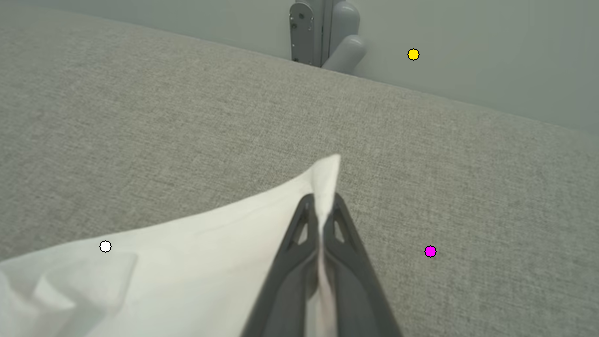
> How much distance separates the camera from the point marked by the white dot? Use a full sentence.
The range from the camera to the point marked by the white dot is 0.129m.
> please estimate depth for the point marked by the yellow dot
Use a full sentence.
The range from the camera to the point marked by the yellow dot is 0.481m.
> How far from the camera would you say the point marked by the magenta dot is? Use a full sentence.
The camera sees the point marked by the magenta dot at a depth of 0.135m.
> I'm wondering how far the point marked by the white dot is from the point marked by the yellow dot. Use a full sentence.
The 3D distance between the point marked by the yellow dot and the point marked by the white dot comes to 0.476m.
